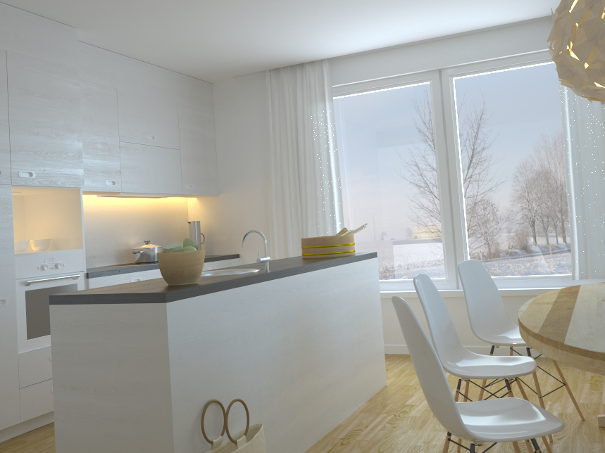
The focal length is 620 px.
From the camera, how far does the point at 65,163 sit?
4287mm

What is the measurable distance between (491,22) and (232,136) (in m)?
2.70

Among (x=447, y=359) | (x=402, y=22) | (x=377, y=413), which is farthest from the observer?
(x=402, y=22)

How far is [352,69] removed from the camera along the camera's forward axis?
18.5 ft

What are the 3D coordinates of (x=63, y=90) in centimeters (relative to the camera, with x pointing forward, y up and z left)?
(430, 94, 166)

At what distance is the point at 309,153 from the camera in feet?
18.9

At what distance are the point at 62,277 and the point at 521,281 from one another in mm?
3518

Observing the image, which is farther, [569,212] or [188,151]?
[188,151]

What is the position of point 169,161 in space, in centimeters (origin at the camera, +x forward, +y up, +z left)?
(563, 59, 120)

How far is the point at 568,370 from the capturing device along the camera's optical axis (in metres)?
4.54

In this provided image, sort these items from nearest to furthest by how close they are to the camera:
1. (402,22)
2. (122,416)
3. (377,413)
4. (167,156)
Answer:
1. (122,416)
2. (377,413)
3. (402,22)
4. (167,156)

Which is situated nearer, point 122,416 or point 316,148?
point 122,416

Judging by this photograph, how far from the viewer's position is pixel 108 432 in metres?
2.49

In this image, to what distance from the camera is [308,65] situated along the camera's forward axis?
5.77 m

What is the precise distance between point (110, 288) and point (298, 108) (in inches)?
135

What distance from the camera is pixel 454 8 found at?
4515 millimetres

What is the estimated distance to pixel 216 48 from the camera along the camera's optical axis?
202 inches

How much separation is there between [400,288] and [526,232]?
1.19 m

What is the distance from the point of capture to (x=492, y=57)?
5102mm

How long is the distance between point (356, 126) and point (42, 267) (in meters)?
2.99

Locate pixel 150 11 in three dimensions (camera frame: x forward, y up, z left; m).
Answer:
(4.20, 1.47, 1.04)

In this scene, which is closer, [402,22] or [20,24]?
[20,24]

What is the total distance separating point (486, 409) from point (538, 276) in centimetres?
309
